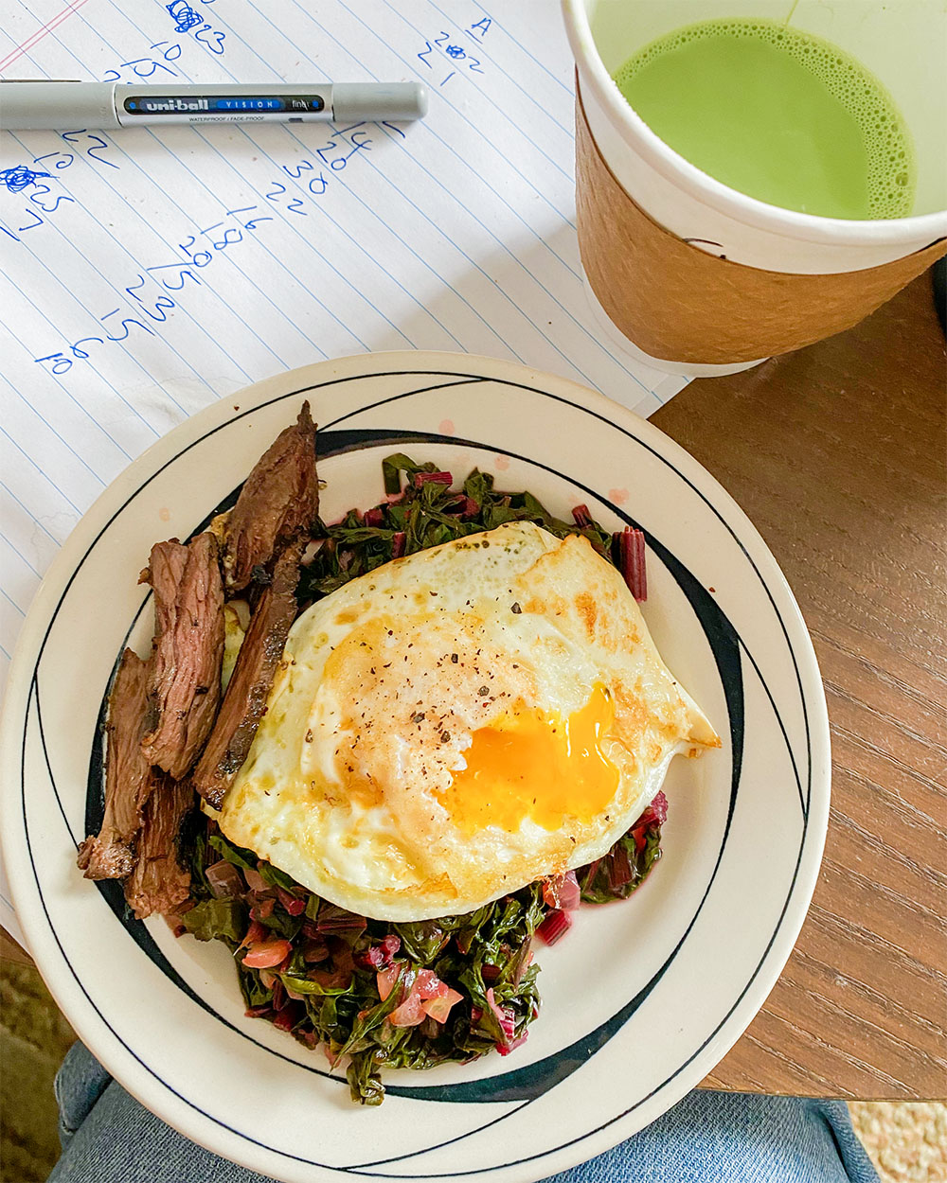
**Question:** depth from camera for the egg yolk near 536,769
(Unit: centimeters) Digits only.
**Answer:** 33.4

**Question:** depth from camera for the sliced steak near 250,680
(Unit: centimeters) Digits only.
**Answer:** 35.1

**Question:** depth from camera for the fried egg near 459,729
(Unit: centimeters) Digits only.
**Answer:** 33.6

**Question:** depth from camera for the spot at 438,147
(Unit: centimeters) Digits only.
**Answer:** 39.1

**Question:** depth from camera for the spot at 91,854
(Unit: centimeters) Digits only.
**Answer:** 34.4

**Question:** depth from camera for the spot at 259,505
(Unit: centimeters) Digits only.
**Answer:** 35.1

